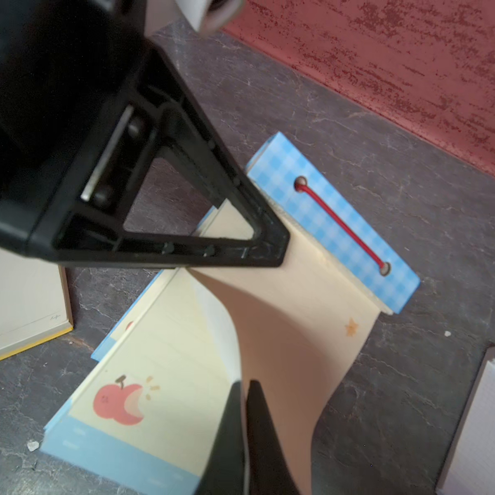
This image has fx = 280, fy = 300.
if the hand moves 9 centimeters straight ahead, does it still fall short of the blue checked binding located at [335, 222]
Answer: no
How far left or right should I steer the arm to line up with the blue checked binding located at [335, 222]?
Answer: right: 4 centimeters
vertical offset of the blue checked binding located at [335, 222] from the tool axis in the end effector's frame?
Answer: up: 4 centimeters
